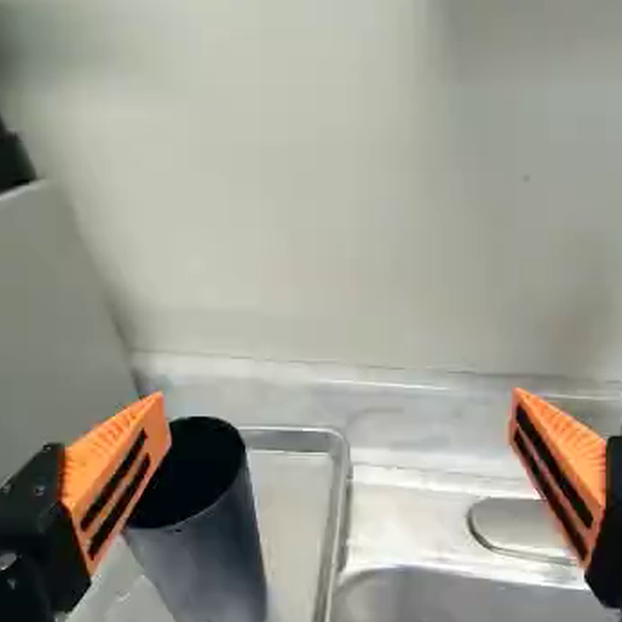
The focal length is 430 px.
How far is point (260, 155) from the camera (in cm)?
38.3
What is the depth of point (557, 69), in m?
0.315
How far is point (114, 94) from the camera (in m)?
0.378
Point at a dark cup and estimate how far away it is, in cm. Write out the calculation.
Pixel: (192, 530)
Edges: (130, 546), (256, 527)
Apparent size = √((256 - 130)² + (546 - 527)²) = 127 px
Real size ≈ 7.8 cm
Depth = focal length × real size / apparent size = 430 × 7.8 / 127 = 26.4 cm
